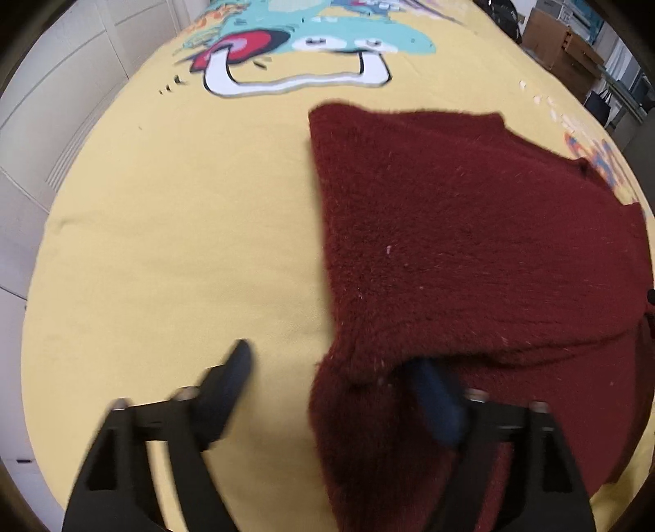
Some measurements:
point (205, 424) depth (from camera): 6.3cm
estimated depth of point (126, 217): 16.8cm
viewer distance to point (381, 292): 10.8cm
